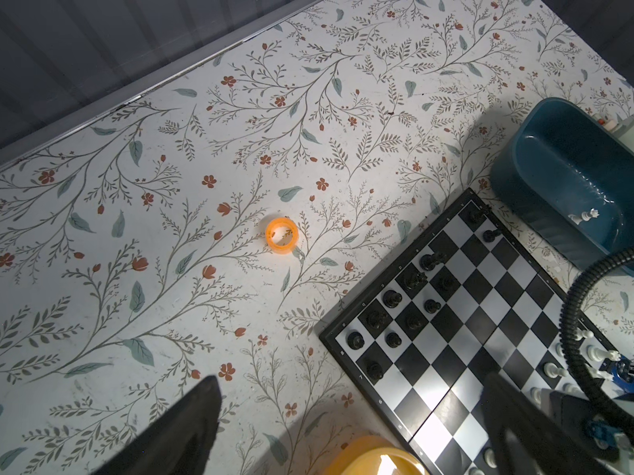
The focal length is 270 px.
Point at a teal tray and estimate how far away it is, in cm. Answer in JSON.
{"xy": [567, 164], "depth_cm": 43.5}
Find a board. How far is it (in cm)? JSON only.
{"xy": [485, 321], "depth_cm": 33.3}
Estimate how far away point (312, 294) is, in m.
0.32
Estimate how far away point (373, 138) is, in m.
0.39
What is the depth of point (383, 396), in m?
0.29
